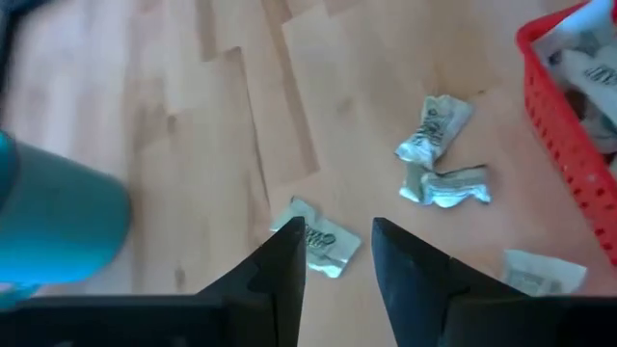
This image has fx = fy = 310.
Please report the distance between the lens and the bin seen at (x=564, y=116). (in centimetres) Answer: about 13 centimeters
From the camera's point of view, which is nearer: the cup seen at (x=58, y=222) or pixel (x=47, y=23)? Answer: the cup seen at (x=58, y=222)
From the camera, how far is pixel (x=81, y=120), in centimetres? Answer: about 35 centimeters
Pixel (x=67, y=236) vs pixel (x=465, y=204): how much deeper into the scene is the first, in centimetres? Answer: about 4 centimeters
In this photo, does pixel (x=200, y=40) lie less than 20 centimeters from the point the shot was taken from? (yes/no) Answer: no
